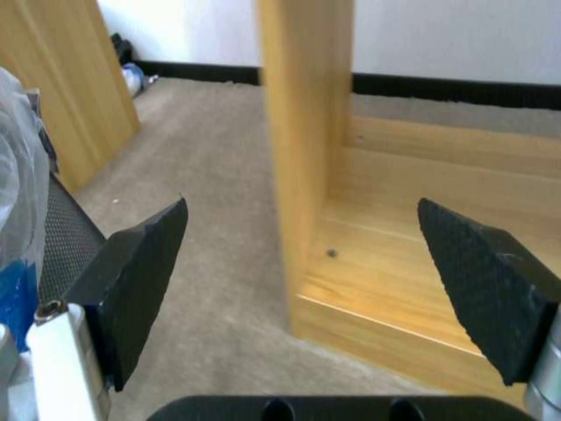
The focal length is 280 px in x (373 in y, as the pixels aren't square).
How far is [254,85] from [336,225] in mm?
687

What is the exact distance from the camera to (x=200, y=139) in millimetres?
864

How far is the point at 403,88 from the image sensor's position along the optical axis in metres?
0.823

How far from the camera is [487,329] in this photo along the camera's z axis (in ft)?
0.275

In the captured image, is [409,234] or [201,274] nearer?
[409,234]

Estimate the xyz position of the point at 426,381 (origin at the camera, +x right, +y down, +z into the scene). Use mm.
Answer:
(206, 183, 398)

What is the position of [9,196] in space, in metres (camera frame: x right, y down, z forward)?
(-0.219, -0.008, 0.224)

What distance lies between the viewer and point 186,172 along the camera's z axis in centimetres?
77.2

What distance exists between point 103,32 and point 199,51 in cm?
33.2

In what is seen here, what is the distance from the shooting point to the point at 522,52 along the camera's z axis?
2.261 ft

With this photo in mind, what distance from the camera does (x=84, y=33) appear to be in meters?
0.724

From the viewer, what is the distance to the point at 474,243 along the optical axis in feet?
0.293

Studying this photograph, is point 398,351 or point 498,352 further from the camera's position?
point 398,351

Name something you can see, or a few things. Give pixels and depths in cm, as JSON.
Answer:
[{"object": "shelf post", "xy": [304, 147], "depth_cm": 33.7}]

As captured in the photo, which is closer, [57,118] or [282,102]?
[282,102]

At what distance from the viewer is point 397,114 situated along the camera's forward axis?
792 mm

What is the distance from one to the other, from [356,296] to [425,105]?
59.6 cm

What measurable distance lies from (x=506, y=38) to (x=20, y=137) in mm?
935
